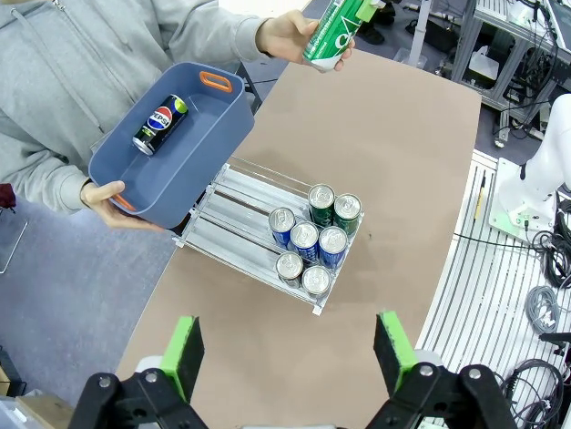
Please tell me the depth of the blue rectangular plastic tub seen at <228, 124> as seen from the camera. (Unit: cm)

51.7 cm

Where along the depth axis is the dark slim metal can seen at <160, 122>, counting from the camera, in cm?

55.9 cm

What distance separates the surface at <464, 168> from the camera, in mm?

762 mm

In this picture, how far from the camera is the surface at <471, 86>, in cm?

170.4 cm

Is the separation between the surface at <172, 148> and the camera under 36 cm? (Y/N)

N

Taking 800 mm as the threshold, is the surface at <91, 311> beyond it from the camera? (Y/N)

Y

